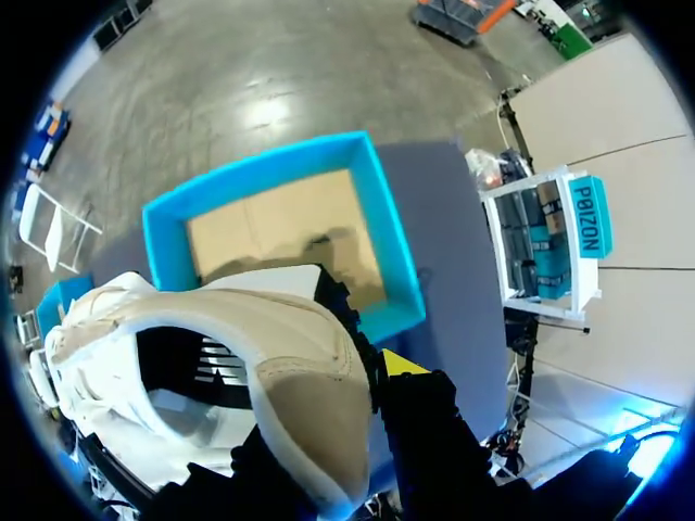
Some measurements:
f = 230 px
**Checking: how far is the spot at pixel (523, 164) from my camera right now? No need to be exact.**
approximately 115 centimeters

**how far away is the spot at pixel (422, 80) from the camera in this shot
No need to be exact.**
approximately 136 centimeters

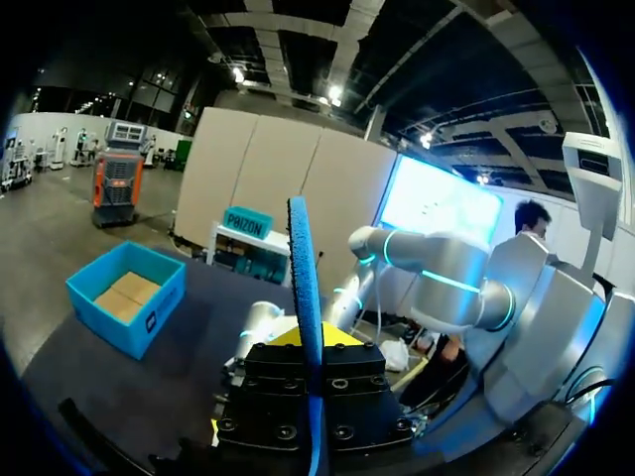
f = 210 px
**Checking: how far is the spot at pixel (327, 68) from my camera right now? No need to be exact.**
approximately 414 centimeters

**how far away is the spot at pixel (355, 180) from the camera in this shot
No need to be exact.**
approximately 203 centimeters

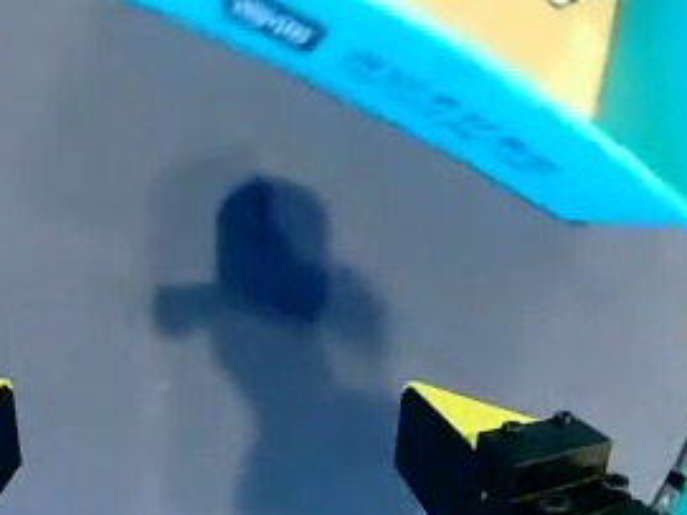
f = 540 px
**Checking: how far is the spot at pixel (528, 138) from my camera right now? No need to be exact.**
approximately 27 centimeters

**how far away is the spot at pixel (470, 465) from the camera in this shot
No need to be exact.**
approximately 9 centimeters

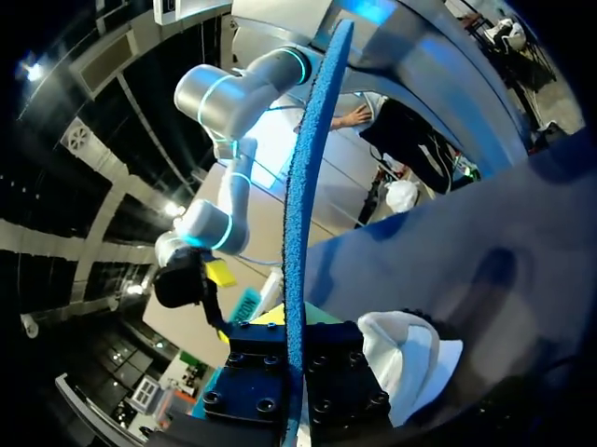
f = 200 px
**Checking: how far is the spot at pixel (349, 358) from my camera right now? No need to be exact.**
approximately 6 centimeters

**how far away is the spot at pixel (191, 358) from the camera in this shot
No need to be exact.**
approximately 431 centimeters

